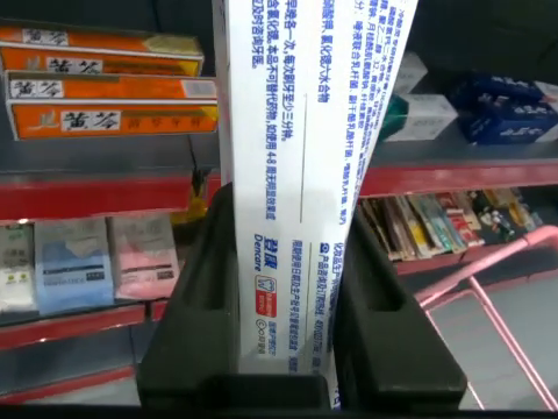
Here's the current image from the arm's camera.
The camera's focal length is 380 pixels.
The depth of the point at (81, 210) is 33.7 centimetres.
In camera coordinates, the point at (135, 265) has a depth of 67.9 centimetres.
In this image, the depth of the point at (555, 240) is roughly 66.9 centimetres.
